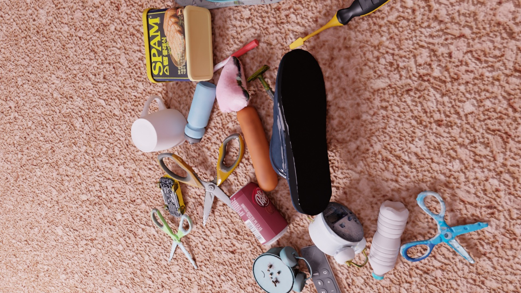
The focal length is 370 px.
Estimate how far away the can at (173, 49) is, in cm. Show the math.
Opposite edges: (177, 7), (177, 81)
Physical size parallel to the image plane ≈ 13.6 cm
Apparent size = 81 - 7 = 74 px
Depth = focal length × physical size / apparent size = 370 × 13.6 / 74 = 68.0 cm
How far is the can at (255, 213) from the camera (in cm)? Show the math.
Opposite edges: (240, 189), (278, 238)
Physical size parallel to the image plane ≈ 11.8 cm
Apparent size = √((278 - 240)² + (238 - 189)²) = 62 px
Depth = focal length × physical size / apparent size = 370 × 11.8 / 62 = 70.4 cm
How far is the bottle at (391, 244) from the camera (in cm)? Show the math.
Opposite edges: (396, 201), (377, 279)
Physical size parallel to the image plane ≈ 13.2 cm
Apparent size = √((396 - 377)² + (279 - 201)²) = 80 px
Depth = focal length × physical size / apparent size = 370 × 13.2 / 80 = 61.0 cm
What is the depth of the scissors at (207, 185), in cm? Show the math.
Opposite edges: (159, 165), (244, 142)
Physical size parallel to the image plane ≈ 17.7 cm
Apparent size = √((244 - 159)² + (165 - 142)²) = 88 px
Depth = focal length × physical size / apparent size = 370 × 17.7 / 88 = 74.4 cm
